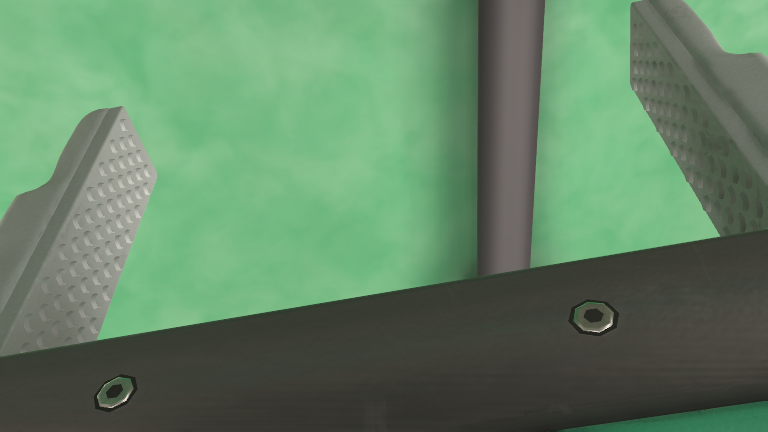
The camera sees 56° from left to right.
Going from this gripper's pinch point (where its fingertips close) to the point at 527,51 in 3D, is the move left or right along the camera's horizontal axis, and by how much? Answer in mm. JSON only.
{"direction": "right", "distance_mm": 71}

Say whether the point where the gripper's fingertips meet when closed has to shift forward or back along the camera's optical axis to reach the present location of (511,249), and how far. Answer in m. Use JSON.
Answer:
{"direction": "forward", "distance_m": 0.253}

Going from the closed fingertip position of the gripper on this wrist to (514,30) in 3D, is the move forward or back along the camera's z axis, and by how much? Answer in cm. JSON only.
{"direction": "forward", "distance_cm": 18.1}

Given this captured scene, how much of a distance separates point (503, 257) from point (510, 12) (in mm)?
143

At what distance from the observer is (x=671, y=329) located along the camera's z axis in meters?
0.069

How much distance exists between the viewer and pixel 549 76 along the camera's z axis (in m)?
0.404

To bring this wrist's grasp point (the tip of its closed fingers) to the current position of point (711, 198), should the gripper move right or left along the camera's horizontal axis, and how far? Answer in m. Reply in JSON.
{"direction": "right", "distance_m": 0.057}

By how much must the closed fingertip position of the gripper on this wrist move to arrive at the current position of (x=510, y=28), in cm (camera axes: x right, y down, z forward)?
(6.1, -6.1, 18.0)

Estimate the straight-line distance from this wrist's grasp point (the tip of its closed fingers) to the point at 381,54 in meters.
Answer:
0.222

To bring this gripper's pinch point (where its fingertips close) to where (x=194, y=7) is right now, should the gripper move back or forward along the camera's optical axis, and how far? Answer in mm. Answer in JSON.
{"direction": "forward", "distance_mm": 183}

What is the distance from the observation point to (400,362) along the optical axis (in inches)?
2.86

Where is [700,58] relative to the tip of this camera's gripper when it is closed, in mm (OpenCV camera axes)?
(57, 0, -36)

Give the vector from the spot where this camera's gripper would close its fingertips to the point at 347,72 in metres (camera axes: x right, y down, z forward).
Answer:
(-0.017, -0.048, 0.217)

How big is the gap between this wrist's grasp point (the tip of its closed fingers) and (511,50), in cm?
20.4

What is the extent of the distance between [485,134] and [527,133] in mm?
22

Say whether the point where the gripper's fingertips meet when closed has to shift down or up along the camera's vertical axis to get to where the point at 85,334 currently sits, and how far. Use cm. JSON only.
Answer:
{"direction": "down", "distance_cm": 4.8}

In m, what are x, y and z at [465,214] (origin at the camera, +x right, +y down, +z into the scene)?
(0.050, -0.001, 0.447)

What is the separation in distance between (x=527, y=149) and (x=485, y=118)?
0.092 feet

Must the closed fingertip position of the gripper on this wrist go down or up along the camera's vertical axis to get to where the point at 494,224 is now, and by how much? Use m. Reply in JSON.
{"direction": "down", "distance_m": 0.032}

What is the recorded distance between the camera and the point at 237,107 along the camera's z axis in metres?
0.378
